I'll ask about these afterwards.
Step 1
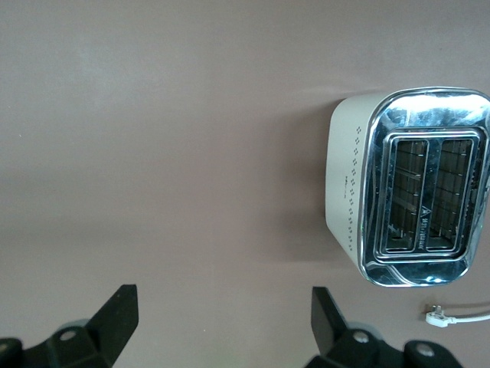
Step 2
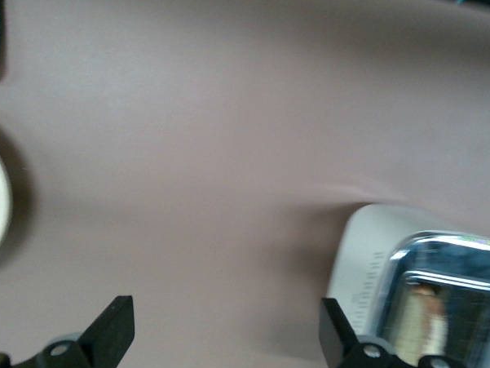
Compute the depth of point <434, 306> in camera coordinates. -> 350 millimetres
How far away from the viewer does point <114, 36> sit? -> 483 millimetres
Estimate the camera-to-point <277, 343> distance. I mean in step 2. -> 549 millimetres
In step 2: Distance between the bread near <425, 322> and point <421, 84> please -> 356 millimetres
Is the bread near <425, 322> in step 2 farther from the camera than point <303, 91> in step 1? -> no
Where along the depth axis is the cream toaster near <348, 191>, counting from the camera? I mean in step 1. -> 400 millimetres
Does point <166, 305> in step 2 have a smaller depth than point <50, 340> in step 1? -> no
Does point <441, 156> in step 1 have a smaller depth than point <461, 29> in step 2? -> yes
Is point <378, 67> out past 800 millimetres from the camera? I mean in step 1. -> no
